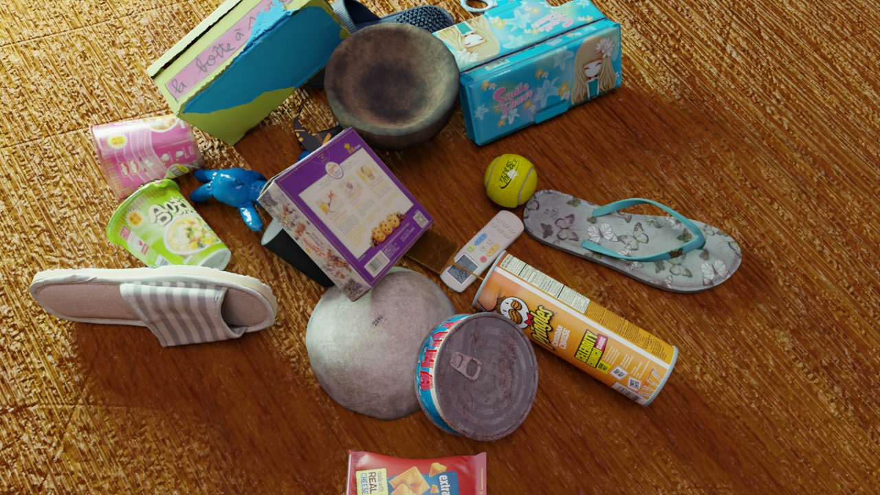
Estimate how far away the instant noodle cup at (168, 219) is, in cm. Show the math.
Edges: (150, 181), (222, 270)
True size across the view ≈ 13.2 cm
Size in pixels = √((222 − 150)² + (270 − 181)²) = 114 px
Focal length ≈ 630 px
Depth = focal length × true size ÷ size in pixels = 630 × 13.2 ÷ 114 = 72.9 cm
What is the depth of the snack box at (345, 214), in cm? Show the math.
Edges: (299, 160), (393, 265)
True size across the view ≈ 15.3 cm
Size in pixels = √((393 − 299)² + (265 − 160)²) = 141 px
Depth = focal length × true size ÷ size in pixels = 630 × 15.3 ÷ 141 = 68.4 cm
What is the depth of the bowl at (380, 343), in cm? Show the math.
Edges: (403, 267), (349, 410)
True size across the view ≈ 16.8 cm
Size in pixels = √((403 − 349)² + (410 − 267)²) = 153 px
Depth = focal length × true size ÷ size in pixels = 630 × 16.8 ÷ 153 = 69.2 cm
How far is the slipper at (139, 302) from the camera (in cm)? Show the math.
Edges: (34, 299), (276, 299)
True size across the view ≈ 26.3 cm
Size in pixels = 276 − 34 = 242 px
Depth = focal length × true size ÷ size in pixels = 630 × 26.3 ÷ 242 = 68.5 cm
